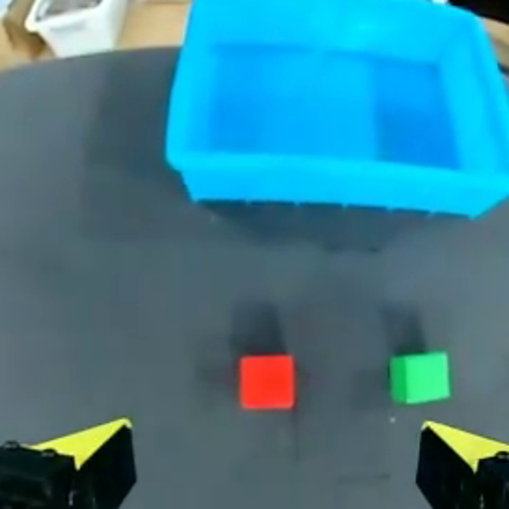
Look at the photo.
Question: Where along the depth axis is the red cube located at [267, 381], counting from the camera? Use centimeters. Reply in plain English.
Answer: The red cube located at [267, 381] has a depth from the camera of 23 cm.

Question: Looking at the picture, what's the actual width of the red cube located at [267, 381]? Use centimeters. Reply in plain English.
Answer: The span of the red cube located at [267, 381] from edge to edge is 3 cm.

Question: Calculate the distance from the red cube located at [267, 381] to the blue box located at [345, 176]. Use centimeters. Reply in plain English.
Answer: The distance from the red cube located at [267, 381] to the blue box located at [345, 176] is 13 cm.

